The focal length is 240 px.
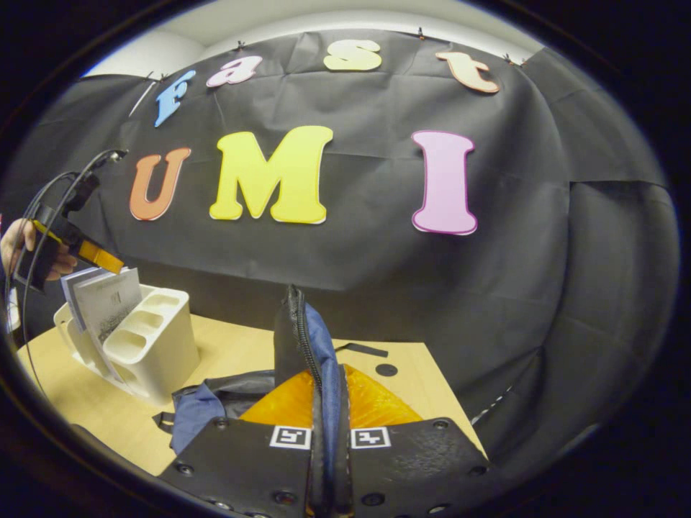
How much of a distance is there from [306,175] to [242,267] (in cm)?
33.9

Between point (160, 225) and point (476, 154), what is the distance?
101.3 cm

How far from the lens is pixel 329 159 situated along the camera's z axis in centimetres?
56.2

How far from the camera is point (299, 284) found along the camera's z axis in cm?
59.2

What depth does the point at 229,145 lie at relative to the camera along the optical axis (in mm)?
561

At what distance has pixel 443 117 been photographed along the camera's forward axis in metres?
0.50

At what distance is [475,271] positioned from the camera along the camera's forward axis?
0.55 m

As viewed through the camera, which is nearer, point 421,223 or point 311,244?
point 421,223

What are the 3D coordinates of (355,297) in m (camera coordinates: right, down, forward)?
(0.026, 0.116, 0.598)

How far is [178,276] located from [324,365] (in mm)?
712

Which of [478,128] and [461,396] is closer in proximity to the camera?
[478,128]

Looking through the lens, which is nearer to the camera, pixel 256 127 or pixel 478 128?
pixel 478 128

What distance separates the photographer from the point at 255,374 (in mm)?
391

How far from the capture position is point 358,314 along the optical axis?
614 millimetres

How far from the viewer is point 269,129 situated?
552 millimetres

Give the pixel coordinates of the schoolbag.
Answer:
(296,345)

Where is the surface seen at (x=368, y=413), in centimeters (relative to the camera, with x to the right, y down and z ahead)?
(1.1, 7.3, 7.5)

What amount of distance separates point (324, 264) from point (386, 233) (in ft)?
0.59

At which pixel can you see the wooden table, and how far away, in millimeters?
(232, 349), 503 millimeters
